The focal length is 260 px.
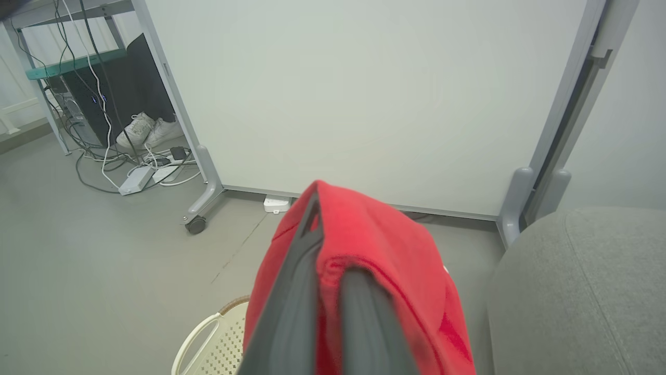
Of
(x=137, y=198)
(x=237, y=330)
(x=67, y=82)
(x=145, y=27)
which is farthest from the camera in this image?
(x=67, y=82)

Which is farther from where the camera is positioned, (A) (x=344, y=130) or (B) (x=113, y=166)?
(B) (x=113, y=166)

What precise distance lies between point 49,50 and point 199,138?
1.217 meters

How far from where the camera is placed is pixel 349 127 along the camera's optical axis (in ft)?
2.213

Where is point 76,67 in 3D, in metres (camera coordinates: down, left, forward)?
(-0.616, 1.324, 1.259)

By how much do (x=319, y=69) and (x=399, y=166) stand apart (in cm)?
32.9

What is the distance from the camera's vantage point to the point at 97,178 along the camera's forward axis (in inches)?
50.45

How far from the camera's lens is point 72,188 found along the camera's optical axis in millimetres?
1225

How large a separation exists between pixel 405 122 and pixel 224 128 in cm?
55.0

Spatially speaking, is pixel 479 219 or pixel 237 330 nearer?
pixel 237 330

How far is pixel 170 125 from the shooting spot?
1.579m

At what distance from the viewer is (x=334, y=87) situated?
62.6 cm

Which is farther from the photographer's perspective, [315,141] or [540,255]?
[315,141]

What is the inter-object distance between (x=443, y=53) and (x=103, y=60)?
1683 mm

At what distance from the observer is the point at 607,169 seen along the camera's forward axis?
0.543 meters

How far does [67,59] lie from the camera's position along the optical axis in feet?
4.084

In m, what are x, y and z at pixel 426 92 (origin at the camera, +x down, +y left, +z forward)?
(-0.211, -0.218, 0.570)

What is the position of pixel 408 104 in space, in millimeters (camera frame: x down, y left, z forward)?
(-191, -184, 597)

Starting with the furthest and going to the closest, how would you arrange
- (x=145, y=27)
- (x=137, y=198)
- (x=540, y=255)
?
1. (x=137, y=198)
2. (x=145, y=27)
3. (x=540, y=255)

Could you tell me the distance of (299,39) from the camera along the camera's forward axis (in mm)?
583

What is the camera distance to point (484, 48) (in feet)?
1.605

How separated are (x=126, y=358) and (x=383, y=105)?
2.761 feet

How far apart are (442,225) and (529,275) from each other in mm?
474
